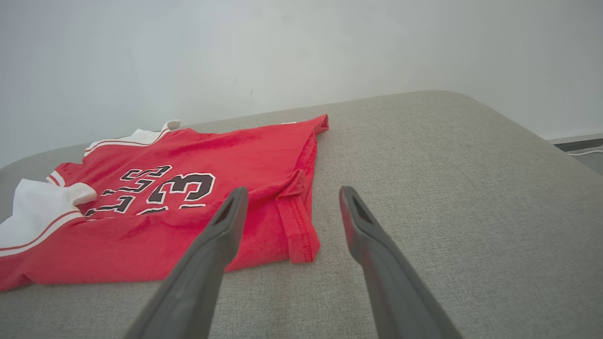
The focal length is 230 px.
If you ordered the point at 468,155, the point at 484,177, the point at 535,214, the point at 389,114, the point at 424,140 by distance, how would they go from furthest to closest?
1. the point at 389,114
2. the point at 424,140
3. the point at 468,155
4. the point at 484,177
5. the point at 535,214

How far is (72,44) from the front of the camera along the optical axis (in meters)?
0.516

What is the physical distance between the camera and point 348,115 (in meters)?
0.385

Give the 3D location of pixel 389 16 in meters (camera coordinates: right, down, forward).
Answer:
(0.196, -0.332, 0.500)

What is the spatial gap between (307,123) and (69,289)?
310 millimetres

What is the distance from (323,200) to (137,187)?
232 millimetres

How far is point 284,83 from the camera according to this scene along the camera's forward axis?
1.905 feet

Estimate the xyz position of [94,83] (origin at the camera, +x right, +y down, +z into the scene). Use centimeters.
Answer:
(-51.7, -21.4, 56.8)

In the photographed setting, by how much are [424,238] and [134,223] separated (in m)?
0.266

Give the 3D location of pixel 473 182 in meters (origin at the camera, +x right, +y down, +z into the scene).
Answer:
(0.176, 0.015, 0.232)

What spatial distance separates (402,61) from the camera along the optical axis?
554 mm

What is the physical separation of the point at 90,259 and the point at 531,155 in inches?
18.63

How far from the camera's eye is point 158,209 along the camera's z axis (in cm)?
24.6

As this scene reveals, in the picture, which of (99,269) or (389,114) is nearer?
(99,269)

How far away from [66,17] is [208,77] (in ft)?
1.081

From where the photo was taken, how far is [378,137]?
314 mm

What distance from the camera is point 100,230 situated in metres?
0.222

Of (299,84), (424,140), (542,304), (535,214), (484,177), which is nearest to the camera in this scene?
(542,304)

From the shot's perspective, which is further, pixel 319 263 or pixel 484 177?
pixel 484 177

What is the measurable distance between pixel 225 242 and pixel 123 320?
0.566 feet

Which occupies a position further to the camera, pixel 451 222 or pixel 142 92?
pixel 142 92

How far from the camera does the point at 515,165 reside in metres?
0.247

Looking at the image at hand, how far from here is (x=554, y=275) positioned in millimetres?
157
